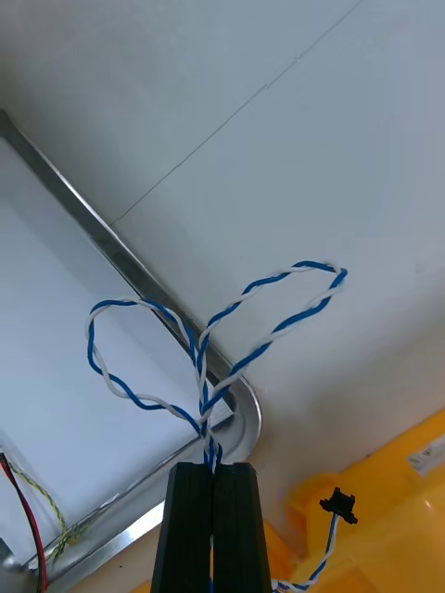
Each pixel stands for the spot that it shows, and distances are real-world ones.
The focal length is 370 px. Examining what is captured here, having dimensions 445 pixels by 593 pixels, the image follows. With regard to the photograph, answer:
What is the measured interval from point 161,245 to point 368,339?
0.469 ft

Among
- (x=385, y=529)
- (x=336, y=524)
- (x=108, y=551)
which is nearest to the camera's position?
(x=385, y=529)

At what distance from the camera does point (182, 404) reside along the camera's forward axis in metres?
0.243

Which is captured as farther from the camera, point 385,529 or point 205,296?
point 205,296

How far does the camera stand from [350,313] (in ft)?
0.747

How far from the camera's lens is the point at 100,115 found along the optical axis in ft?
0.717

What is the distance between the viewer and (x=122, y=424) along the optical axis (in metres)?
0.250

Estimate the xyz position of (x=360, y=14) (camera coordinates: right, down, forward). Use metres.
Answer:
(0.079, -0.153, 0.196)

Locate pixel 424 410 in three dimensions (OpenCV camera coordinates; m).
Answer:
(0.136, 0.074, 0.235)

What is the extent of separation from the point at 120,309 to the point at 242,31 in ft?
0.585

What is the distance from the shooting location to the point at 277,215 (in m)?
0.221

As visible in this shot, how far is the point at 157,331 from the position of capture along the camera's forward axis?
23.6 centimetres

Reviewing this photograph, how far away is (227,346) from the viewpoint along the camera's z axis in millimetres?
238

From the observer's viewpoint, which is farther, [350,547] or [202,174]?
[202,174]

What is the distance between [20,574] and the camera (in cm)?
26.8

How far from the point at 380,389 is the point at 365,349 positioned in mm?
29

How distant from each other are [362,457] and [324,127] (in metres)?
0.212
